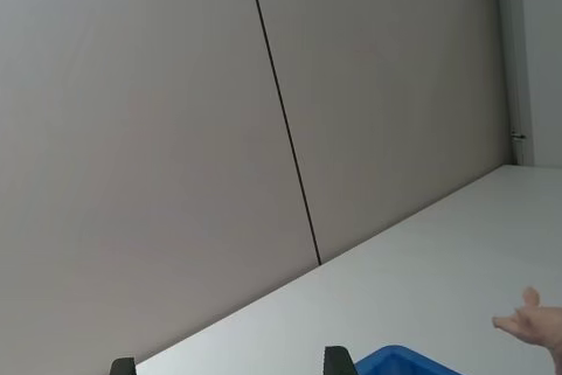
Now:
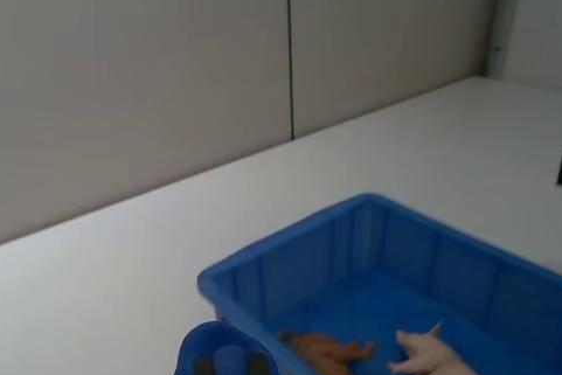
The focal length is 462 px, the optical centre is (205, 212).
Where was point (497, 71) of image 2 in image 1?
[526, 158]
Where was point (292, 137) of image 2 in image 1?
[319, 261]
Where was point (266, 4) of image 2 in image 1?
[268, 143]
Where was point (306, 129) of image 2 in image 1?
[334, 249]
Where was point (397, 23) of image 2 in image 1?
[407, 133]
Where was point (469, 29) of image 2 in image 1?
[485, 123]
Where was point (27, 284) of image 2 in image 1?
out of view
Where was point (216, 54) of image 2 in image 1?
[225, 198]
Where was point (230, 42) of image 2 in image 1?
[237, 184]
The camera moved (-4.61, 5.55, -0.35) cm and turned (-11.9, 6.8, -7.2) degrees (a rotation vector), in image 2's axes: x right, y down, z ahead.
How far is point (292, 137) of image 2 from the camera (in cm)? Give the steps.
Match in image 1: (319, 261)
Lens distortion: small
Without the rotation = (319, 261) rotated by (11.9, -6.8, 7.2) degrees = (261, 175)
Parallax in y = 175 - 137 = 38 px
Pixels from centre = 175 - 212 = -37 px
Depth = (focal length * move down - pixels from centre * move ahead) / parallax = (462 * 5.55 - (-37) * (-0.35)) / 38 = (2564.1 - 12.95) / 38 = 2551.15 / 38 = 67.1 cm
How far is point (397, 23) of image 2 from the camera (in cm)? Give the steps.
Match in image 1: (407, 133)
Lens distortion: small
Without the rotation = (407, 133) rotated by (11.9, -6.8, 7.2) degrees = (367, 59)
Parallax in y = 59 - 23 = 36 px
Pixels from centre = 59 - 212 = -153 px
Depth = (focal length * move down - pixels from centre * move ahead) / parallax = (462 * 5.55 - (-153) * (-0.35)) / 36 = (2564.1 - 53.55) / 36 = 2510.55 / 36 = 69.7 cm
